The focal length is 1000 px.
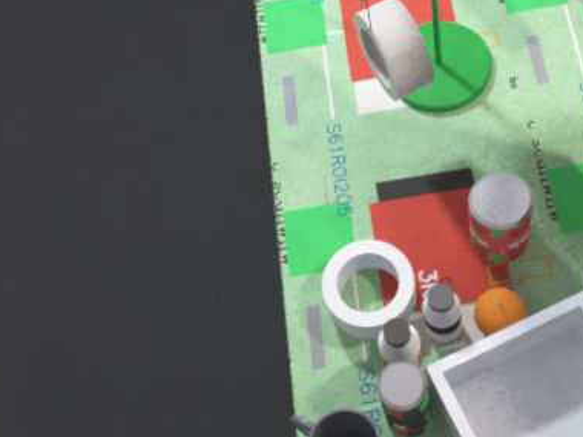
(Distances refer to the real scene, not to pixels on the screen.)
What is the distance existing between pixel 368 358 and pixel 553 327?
221 mm

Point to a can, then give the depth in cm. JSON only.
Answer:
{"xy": [405, 399], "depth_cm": 104.5}

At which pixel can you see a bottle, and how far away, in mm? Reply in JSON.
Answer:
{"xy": [442, 315], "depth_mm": 1118}

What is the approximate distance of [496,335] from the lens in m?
1.12

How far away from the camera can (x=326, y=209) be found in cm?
130.2

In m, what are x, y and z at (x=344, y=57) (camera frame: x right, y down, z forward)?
(0.074, -0.226, 1.397)

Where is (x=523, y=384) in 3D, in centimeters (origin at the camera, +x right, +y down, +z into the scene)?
(27.0, 19.2, 116.2)

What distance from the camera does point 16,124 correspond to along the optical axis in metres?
2.42

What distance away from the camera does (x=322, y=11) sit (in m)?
1.44

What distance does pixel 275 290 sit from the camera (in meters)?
2.13

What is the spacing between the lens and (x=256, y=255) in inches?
85.55

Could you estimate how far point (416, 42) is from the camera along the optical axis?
111.3 centimetres

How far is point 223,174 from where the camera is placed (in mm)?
2272
